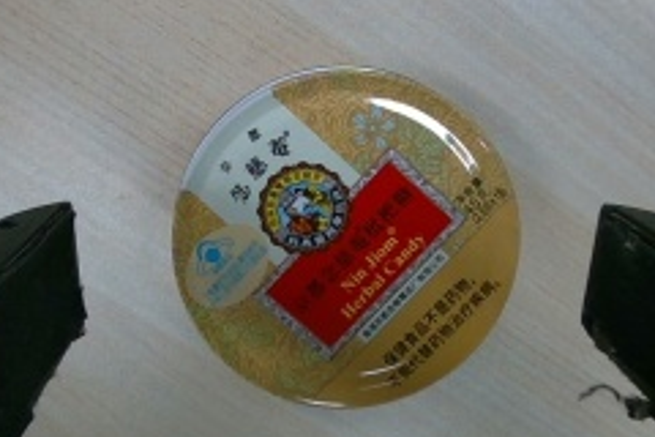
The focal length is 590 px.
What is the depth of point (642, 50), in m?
0.136
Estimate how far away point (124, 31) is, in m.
0.134
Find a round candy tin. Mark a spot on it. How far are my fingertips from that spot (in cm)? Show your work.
Where the fingertips would meet: pixel (323, 235), depth ≈ 11.2 cm
Round candy tin: pixel (347, 211), depth ≈ 11.7 cm
Forward = object depth - fingertip depth = 11.7 - 11.2 = 0.5 cm
Right of the fingertips ≈ 0.5 cm
Down from the fingertips ≈ -0.4 cm
Total distance = √(forward² + right² + down²) = √(0.5² + 0.5² + (-0.4)²) = 0.8 cm
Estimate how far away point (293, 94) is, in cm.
11.3
